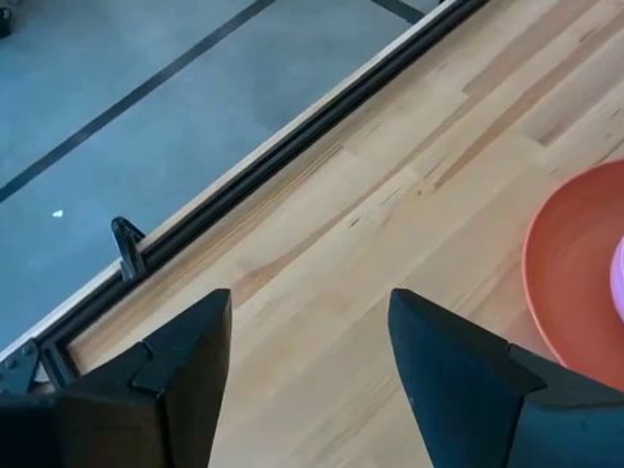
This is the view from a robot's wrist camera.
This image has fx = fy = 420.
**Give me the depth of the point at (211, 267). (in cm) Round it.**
Close to 45 centimeters.

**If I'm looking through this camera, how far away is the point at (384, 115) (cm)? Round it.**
About 51 centimeters.

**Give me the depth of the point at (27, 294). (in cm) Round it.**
Approximately 154 centimeters.

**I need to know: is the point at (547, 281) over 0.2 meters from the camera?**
yes

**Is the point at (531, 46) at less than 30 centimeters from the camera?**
no

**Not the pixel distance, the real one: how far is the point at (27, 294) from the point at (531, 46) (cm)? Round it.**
Looks like 176 centimeters.

